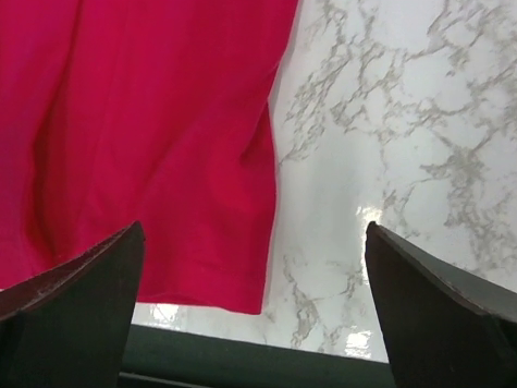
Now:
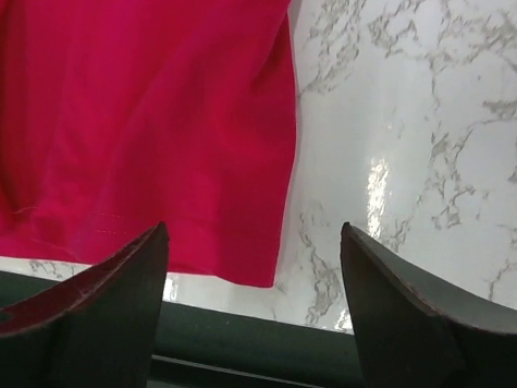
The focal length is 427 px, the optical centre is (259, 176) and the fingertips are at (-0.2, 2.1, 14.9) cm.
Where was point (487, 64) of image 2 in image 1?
[421, 137]
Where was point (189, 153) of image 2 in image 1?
[194, 208]
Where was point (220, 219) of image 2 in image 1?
[218, 260]
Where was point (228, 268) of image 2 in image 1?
[224, 299]
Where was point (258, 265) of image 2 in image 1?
[248, 296]
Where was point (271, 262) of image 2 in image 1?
[259, 293]
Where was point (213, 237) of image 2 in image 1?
[212, 274]
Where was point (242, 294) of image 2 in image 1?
[238, 322]
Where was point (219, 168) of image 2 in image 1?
[217, 220]
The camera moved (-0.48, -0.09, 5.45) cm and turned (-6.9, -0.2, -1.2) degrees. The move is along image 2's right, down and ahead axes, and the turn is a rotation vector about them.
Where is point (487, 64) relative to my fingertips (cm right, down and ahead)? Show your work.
Same point in image 1: (421, 137)
Lens distortion: small
Without the rotation = (421, 137) rotated by (6.9, 0.2, 1.2) degrees = (427, 88)
Shift in x = 427 - 487 = -60 px
Pixels from centre = 427 - 259 = 168 px
Depth = (focal length * move right - pixels from centre * move ahead) / shift = (427 * (-0.48) - 168 * 5.45) / (-60) = (-204.96 - 915.6) / (-60) = -1120.56 / (-60) = 18.7 cm
Right of the camera = (x - centre x) * depth / focal length = (487 - 259) * 18.7 / 427 = 10.0 cm
Down from the camera = (y - centre y) * depth / focal length = (64 - 176) * 18.7 / 427 = -4.9 cm
From the fingertips = (right, down, depth) - fingertips = (10.0, -4.9, 18.7) - (-0.2, 2.1, 14.9) = (10.2, -7.0, 3.8) cm
Would the fingertips close on that exact spot? no
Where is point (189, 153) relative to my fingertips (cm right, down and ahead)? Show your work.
Same point in image 1: (194, 208)
Lens distortion: small
Without the rotation = (194, 208) rotated by (6.9, 0.2, 1.2) degrees = (196, 155)
Shift in x = 196 - 189 = 7 px, too small to triangulate
Depth: about 19.1 cm
Right of the camera = (x - centre x) * depth / focal length = (189 - 259) * 19.1 / 427 = -3.1 cm
Down from the camera = (y - centre y) * depth / focal length = (153 - 176) * 19.1 / 427 = -1.0 cm
From the fingertips = (right, down, depth) - fingertips = (-3.1, -1.0, 19.1) - (-0.2, 2.1, 14.9) = (-2.9, -3.1, 4.2) cm
Would the fingertips close on that exact spot? no
